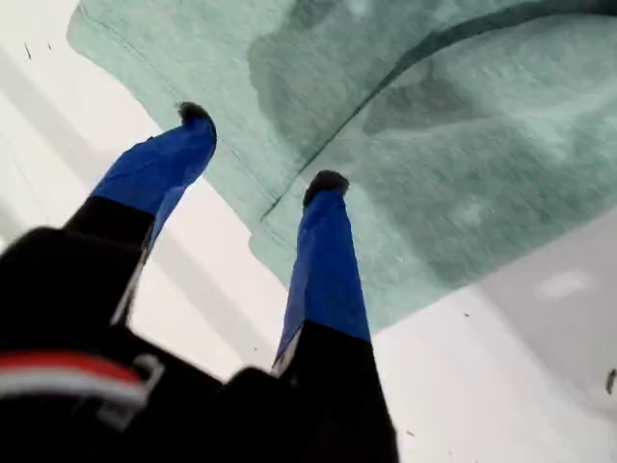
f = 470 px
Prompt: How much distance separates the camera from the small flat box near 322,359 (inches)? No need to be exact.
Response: can't see any small flat box

Prompt: depth of the surface at 514,294
In inches, please. No need to be exact.
Response: 7 inches

Prompt: Give the depth of the white tabletop near 501,387 relative to the camera. In inches, please. No need to be exact.
Response: 8 inches

Prompt: At which pixel can you see the shirt, and how far away, in inches?
Response: 463,164, 7 inches

Prompt: What's the straight distance from the surface at 515,440 over to the surface at 249,122 (inches)? No need to be exact.
Response: 8 inches

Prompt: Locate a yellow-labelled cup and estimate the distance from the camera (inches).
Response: can't see any yellow-labelled cup

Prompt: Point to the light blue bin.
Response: not in frame

